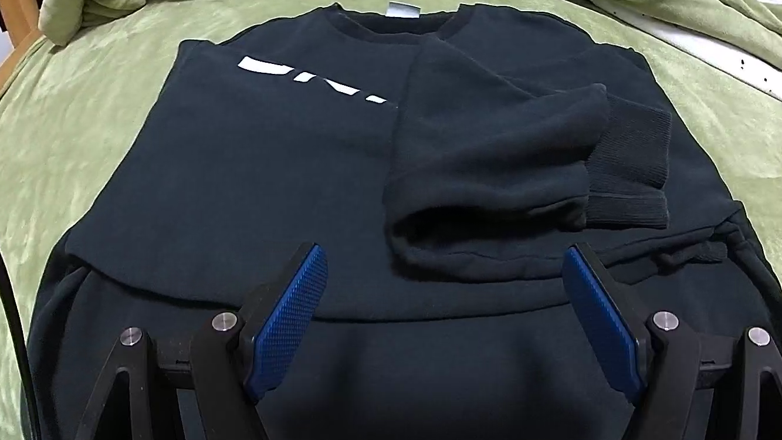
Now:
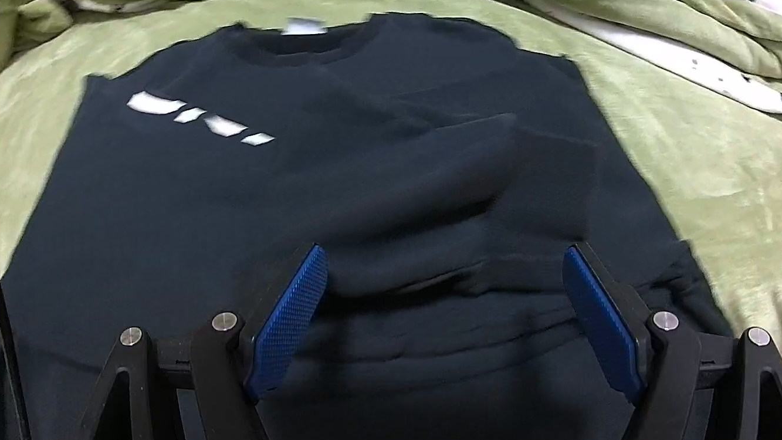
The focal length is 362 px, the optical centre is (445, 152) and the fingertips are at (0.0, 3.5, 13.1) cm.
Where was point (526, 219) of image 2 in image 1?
[616, 166]
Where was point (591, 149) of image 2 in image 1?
[666, 115]
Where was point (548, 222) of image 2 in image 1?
[634, 169]
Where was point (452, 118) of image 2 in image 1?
[546, 90]
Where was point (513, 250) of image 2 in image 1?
[607, 190]
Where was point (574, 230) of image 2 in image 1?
[653, 177]
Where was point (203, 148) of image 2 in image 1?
[327, 104]
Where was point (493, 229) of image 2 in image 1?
[592, 171]
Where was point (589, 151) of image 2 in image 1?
[664, 116]
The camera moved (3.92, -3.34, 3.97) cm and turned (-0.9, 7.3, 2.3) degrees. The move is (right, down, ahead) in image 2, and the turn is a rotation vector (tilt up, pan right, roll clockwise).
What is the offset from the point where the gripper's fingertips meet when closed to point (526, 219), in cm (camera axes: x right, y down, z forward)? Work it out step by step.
In image 1: (616, 166)
Lens distortion: small
With the camera's turn undone = (616, 166) rotated by (0.9, -7.3, -2.3) degrees = (563, 154)
Disparity in y = 154 - 219 = -65 px
Pixels from centre = 154 - 152 = 2 px
Depth = (focal length * move down - pixels from centre * move ahead) / disparity = (362 * (-3.34) - 2 * 3.97) / (-65) = (-1209.08 - 7.94) / (-65) = -1217.02 / (-65) = 18.7 cm
Right of the camera ~ 4.3 cm
Down from the camera ~ 3.6 cm
From the fingertips = (right, down, depth) - fingertips = (4.3, 3.6, 18.7) - (0.0, 3.5, 13.1) = (4.3, 0.1, 5.6) cm
Would closing now pinch that exact spot? no
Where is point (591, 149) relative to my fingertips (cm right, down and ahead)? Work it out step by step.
In image 1: (666, 115)
Lens distortion: too large to triangulate
Depth ~ 20.2 cm
Right of the camera ~ 8.6 cm
Down from the camera ~ -0.2 cm
From the fingertips = (right, down, depth) - fingertips = (8.6, -0.2, 20.2) - (0.0, 3.5, 13.1) = (8.6, -3.7, 7.1) cm
Would closing now pinch that exact spot? no
